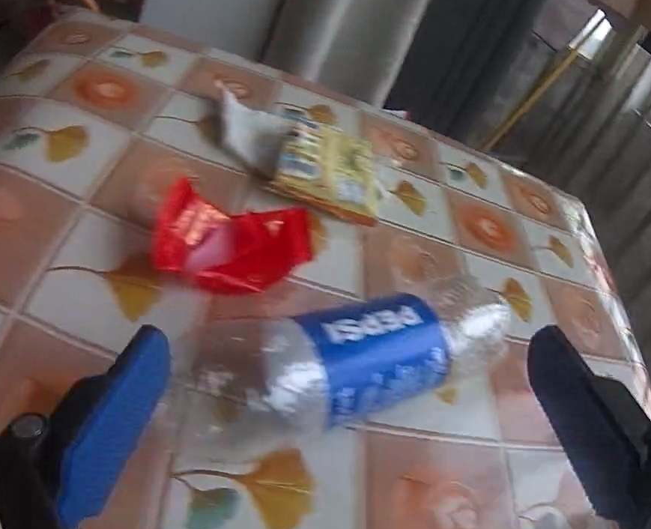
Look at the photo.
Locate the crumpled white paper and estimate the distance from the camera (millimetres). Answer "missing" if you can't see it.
(243, 125), 414 millimeters
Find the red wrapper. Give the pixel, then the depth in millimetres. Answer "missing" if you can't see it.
(231, 241), 269 millimeters
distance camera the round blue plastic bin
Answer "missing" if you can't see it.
missing
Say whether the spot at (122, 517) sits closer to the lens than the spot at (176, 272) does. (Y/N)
Y
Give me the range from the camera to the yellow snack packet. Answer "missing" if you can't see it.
380 millimeters
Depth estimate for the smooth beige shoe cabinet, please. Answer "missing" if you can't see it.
missing
